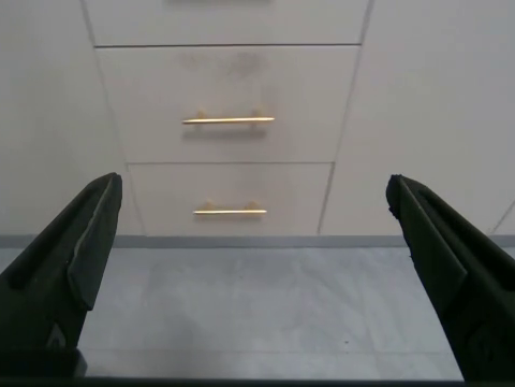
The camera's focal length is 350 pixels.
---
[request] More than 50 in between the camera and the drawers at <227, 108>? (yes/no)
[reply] no
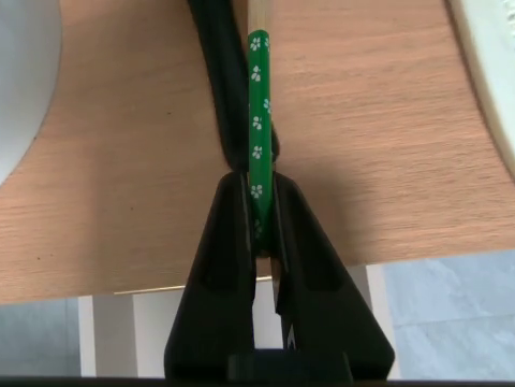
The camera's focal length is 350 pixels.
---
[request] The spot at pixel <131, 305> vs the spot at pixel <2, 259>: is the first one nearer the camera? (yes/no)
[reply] no
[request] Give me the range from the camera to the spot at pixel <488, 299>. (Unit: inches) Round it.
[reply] about 34 in
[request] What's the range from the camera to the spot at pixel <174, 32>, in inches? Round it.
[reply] about 7 in
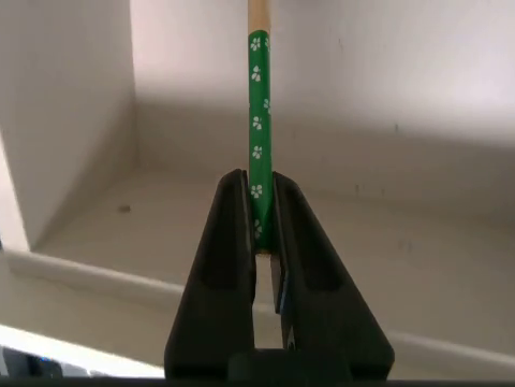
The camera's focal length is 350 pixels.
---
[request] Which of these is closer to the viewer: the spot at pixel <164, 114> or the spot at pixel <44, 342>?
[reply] the spot at pixel <44, 342>
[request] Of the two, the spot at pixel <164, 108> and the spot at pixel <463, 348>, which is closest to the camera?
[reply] the spot at pixel <463, 348>
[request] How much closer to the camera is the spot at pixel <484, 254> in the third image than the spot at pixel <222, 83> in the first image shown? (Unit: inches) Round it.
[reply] 13 in
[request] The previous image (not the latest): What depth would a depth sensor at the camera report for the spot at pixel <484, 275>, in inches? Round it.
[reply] about 34 in
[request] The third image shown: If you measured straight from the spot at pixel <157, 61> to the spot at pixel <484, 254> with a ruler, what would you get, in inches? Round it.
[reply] about 11 in
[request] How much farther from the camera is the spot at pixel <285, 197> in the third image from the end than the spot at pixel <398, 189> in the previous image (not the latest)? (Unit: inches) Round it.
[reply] 24 in
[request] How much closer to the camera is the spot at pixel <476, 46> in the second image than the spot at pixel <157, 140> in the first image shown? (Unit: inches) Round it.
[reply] 19 in
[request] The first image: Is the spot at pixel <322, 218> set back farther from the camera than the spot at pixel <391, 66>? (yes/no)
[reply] yes
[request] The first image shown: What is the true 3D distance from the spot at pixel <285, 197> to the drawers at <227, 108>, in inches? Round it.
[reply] about 10 in
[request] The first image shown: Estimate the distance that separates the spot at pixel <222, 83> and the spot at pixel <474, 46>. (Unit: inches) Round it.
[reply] about 15 in
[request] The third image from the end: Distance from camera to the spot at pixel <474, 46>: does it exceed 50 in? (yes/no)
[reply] no
